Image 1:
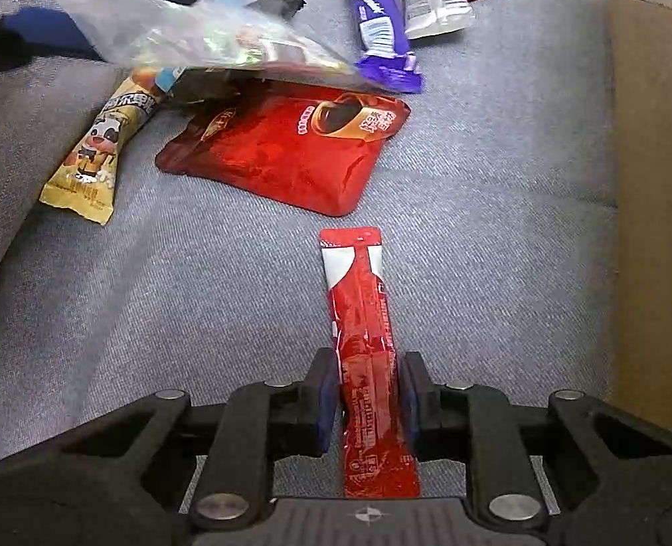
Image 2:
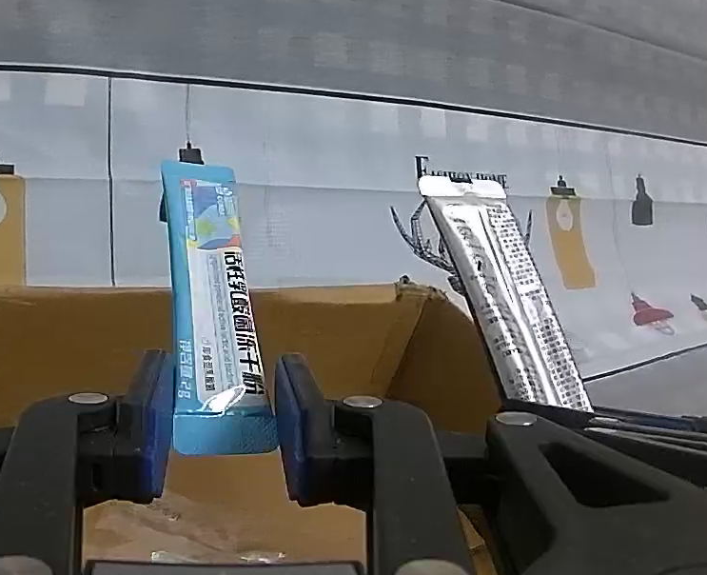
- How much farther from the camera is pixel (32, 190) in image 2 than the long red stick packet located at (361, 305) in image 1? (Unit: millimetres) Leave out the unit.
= 344
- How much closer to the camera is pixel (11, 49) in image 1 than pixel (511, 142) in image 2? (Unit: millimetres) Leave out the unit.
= 624
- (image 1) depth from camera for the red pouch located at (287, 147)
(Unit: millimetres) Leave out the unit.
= 227
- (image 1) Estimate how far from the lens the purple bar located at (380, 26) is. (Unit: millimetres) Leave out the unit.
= 261
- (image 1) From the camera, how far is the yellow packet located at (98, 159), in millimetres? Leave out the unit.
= 233
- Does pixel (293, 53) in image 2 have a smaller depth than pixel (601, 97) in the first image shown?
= Nope
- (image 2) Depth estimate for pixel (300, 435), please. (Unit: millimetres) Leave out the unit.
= 108
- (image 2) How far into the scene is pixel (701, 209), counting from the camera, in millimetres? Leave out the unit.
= 990
